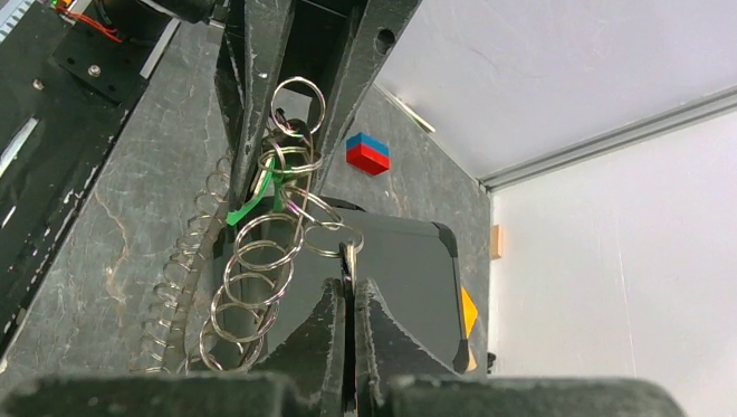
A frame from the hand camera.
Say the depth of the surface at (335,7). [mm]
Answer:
Roughly 204 mm from the viewpoint.
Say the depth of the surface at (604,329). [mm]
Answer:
Roughly 795 mm from the viewpoint.
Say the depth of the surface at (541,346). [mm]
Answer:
Roughly 852 mm from the viewpoint.
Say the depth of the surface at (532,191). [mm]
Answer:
Roughly 1044 mm from the viewpoint.
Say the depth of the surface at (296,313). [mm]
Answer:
Roughly 446 mm from the viewpoint.
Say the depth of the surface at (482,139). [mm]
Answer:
Roughly 1029 mm from the viewpoint.
